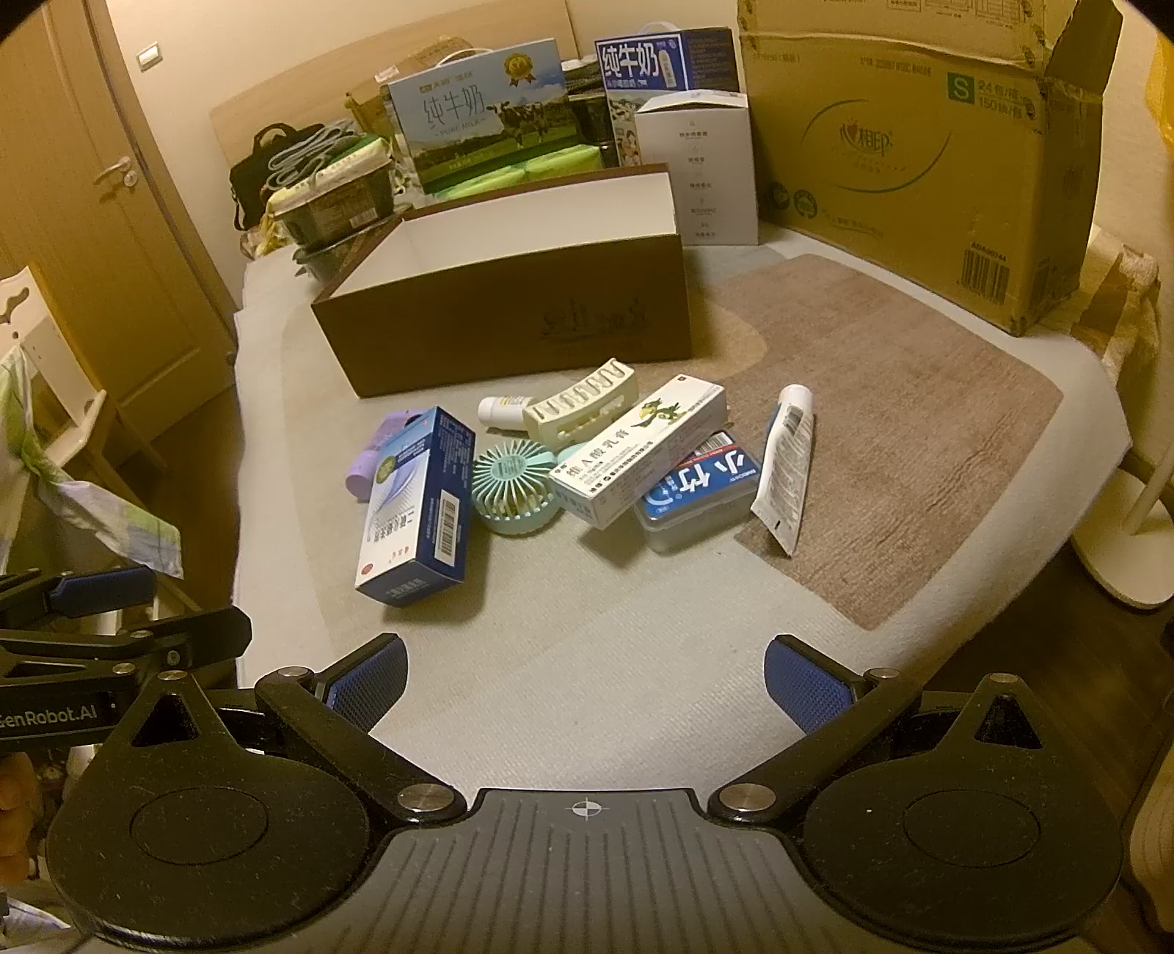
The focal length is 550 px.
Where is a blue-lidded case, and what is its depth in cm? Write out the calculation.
Location: (698, 496)
Opposite edges: (647, 544), (752, 456)
Apparent size = sqrt((752 - 647)^2 + (544 - 456)^2) = 137 px
Physical size ≈ 8.7 cm
Distance = focal length * physical size / apparent size = 550 * 8.7 / 137 = 34.9 cm
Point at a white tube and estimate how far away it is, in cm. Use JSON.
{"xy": [786, 463], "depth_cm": 34.0}
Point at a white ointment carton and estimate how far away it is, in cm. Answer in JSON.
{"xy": [639, 459], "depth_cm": 31.6}
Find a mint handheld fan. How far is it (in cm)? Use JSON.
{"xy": [514, 481], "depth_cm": 36.0}
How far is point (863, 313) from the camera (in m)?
0.474
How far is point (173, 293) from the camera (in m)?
1.434
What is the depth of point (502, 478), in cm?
36.3
